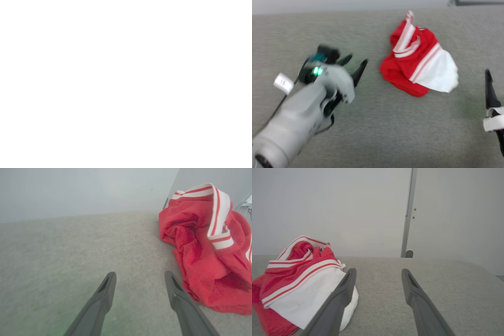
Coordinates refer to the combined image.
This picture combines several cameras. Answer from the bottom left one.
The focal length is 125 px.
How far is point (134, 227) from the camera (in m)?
0.260
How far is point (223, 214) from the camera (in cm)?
15.2
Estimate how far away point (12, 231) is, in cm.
18.1
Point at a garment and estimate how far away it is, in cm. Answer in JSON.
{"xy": [212, 255], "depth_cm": 15.2}
